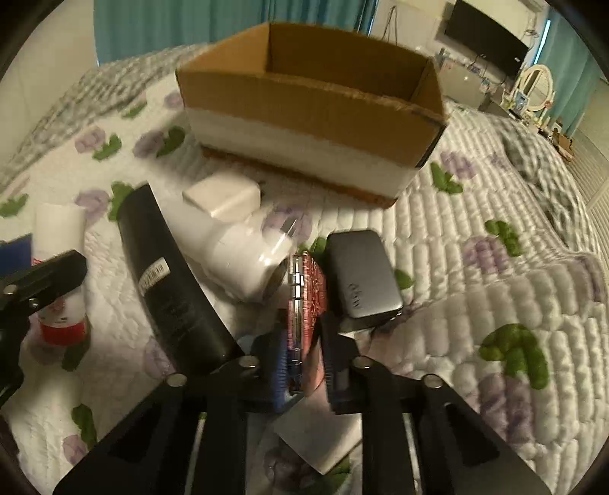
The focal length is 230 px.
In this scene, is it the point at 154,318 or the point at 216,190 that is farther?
the point at 216,190

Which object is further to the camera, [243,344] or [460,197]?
[460,197]

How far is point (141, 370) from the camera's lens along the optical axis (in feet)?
0.344

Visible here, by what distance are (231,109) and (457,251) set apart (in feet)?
0.701

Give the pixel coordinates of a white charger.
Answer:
(223, 196)

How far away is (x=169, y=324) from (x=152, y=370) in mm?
37

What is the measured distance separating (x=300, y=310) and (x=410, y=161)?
0.128m

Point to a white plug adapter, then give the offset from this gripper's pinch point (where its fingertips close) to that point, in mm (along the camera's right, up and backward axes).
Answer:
(320,438), offset (7, -50, 42)

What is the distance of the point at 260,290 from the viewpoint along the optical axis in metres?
0.126

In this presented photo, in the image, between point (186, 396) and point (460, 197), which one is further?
point (460, 197)

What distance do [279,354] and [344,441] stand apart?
5.8 centimetres

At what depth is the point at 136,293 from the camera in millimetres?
129

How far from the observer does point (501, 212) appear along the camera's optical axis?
0.163 metres

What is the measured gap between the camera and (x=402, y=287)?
169 mm

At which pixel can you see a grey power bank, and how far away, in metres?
(362, 278), 0.145 metres

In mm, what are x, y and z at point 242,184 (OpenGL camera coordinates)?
(-50, 58, -182)

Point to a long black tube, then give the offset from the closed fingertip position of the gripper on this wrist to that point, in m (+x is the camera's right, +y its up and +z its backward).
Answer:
(171, 278), offset (-0.075, 0.024, 0.013)

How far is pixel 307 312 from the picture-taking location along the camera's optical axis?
0.101m

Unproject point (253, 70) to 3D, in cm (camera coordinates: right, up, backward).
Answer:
(-6.5, 23.7, -22.6)

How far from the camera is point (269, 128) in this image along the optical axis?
0.158 m

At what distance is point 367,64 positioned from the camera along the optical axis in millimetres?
215

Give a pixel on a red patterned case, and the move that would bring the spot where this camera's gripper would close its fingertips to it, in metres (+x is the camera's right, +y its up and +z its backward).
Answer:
(305,297), offset (-0.001, 0.018, 0.028)
